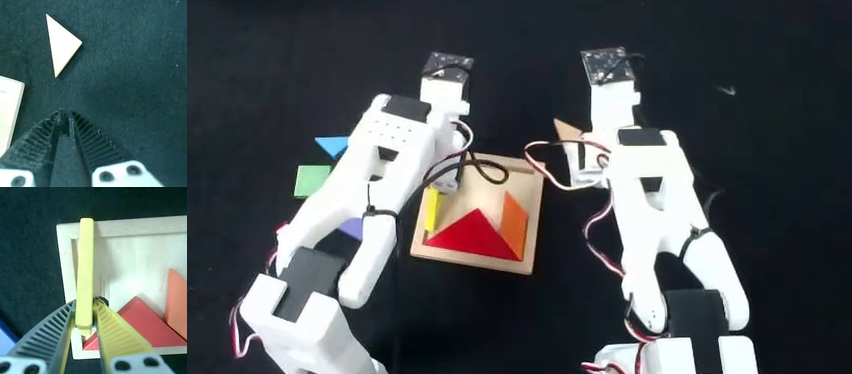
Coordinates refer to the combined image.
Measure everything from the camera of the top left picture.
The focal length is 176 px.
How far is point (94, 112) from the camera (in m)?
0.150
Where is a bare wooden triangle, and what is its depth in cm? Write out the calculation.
Position in the image: (62, 42)
Edges: (50, 45), (81, 41)
Size in the image = √((81 − 50)² + (45 − 41)²) = 31 px
Actual size ≈ 2.4 cm
Distance = focal length × actual size ÷ size in the image = 176 × 2.4 ÷ 31 = 13.6 cm
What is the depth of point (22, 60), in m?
0.146
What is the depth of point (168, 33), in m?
0.142
